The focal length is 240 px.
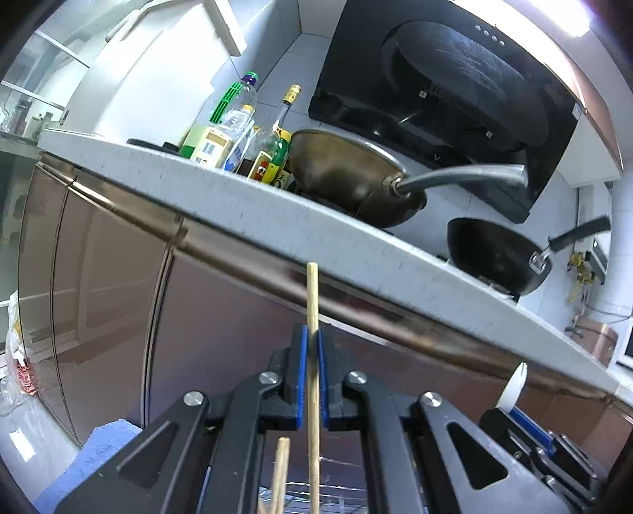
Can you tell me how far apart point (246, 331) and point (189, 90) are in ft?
1.499

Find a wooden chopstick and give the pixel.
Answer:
[313,308]

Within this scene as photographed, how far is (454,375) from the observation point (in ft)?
0.633

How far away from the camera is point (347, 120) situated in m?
0.664

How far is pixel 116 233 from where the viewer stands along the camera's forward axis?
0.202m

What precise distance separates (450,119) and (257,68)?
667 mm

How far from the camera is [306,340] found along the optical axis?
11.2 centimetres

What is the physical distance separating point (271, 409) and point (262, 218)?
0.480ft

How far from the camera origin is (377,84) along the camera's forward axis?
56.0 centimetres

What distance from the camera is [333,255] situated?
18.3 cm

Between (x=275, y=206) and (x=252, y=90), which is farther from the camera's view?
(x=252, y=90)

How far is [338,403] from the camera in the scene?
2.70 inches

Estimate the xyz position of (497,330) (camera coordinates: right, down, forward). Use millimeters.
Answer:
(178, 62, 179)

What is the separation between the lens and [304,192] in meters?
0.493

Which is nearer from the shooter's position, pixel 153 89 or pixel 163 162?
pixel 163 162

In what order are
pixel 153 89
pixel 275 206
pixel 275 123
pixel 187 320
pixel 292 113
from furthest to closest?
pixel 292 113 → pixel 275 123 → pixel 153 89 → pixel 187 320 → pixel 275 206

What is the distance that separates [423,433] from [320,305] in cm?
14.3

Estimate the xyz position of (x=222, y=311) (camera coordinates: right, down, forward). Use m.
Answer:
(-0.079, 0.040, 0.200)

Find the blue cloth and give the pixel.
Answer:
(91, 463)

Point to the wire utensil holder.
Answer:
(297, 498)
